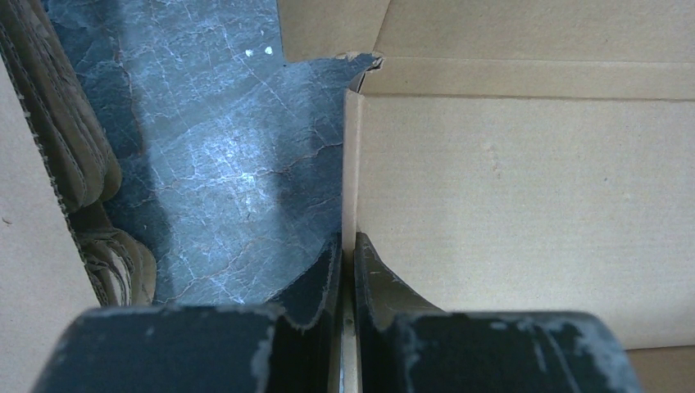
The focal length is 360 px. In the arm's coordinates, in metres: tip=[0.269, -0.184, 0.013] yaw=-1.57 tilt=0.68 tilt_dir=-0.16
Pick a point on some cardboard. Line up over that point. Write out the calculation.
Cardboard: at (520, 157)
Spot straight below the gripper: (347, 239)
Error right in the picture ≈ 0.074 m
Error up in the picture ≈ 0.034 m
Picture right, in the arm's axes = (cos(yaw), sin(yaw)) = (cos(-1.57), sin(-1.57)) = (0.001, -1.000)
Picture up, in the arm's axes = (-sin(yaw), cos(yaw)) = (1.000, 0.001)
Move = error right * picture right + error up * picture up = 0.074 * (0.001, -1.000) + 0.034 * (1.000, 0.001) = (0.034, -0.074) m
Goal = tip + move = (0.269, -0.184) + (0.034, -0.074) = (0.303, -0.258) m
Distance to move = sqrt(0.034^2 + (-0.074)^2) = 0.081 m
Lined up to begin with (within 0.02 m)? 0.081 >= 0.02, so no
